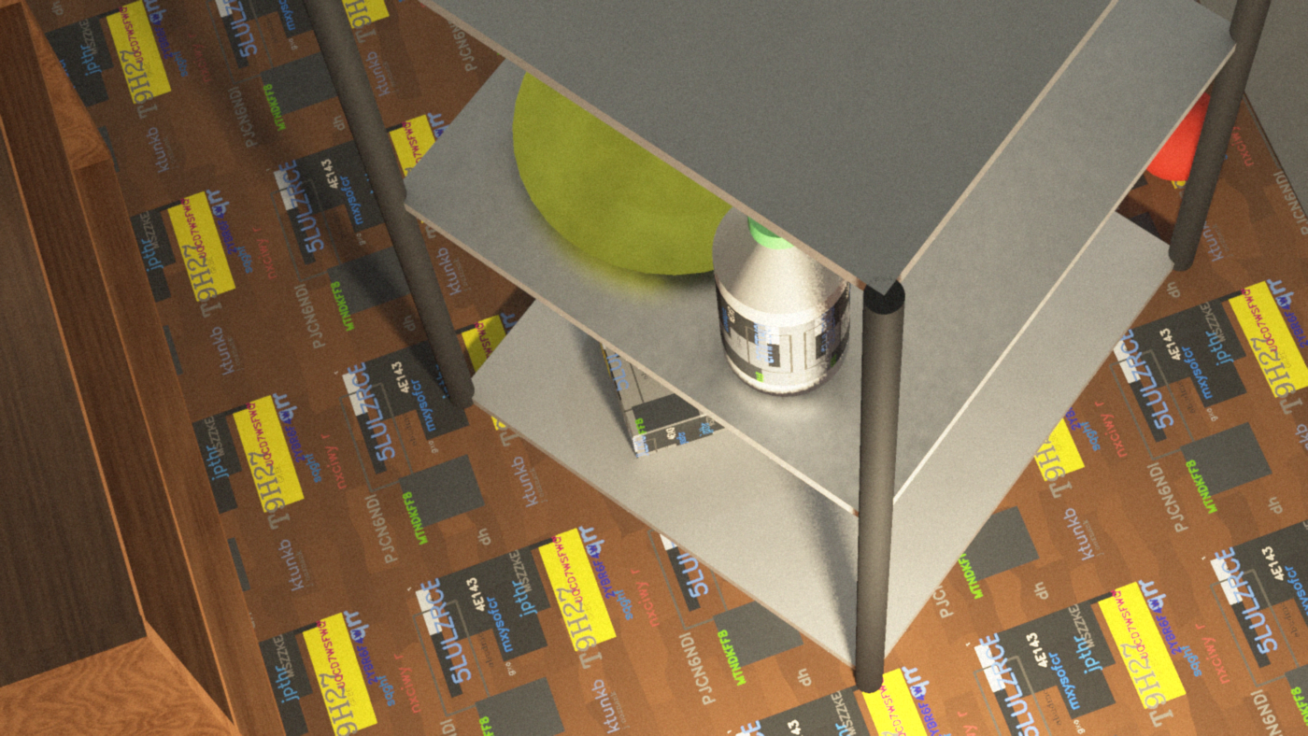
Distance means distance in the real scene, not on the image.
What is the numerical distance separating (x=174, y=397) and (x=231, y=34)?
0.266 m

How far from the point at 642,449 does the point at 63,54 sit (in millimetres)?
493

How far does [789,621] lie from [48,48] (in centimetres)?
56.7

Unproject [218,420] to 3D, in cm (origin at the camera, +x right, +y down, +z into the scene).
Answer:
(-27.6, 3.3, 172.9)

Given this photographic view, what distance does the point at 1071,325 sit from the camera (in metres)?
1.706

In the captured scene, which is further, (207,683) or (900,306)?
(207,683)

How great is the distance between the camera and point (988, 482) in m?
1.671

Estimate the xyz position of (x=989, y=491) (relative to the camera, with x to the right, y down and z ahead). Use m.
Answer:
(0.205, 0.076, 1.669)

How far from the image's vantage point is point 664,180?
1.434 m

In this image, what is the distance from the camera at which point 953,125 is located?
1.118 m

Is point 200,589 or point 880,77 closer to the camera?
point 880,77

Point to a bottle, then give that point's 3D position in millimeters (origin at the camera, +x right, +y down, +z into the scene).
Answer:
(777, 310), at (58, -27, 1287)

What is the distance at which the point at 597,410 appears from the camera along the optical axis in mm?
1705

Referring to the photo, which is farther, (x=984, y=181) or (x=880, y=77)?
(x=984, y=181)

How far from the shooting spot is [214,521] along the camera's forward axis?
169.3 cm

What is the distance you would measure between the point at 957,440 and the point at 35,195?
57.2 cm

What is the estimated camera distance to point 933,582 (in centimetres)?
165.0

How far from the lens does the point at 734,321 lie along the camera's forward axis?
4.338ft
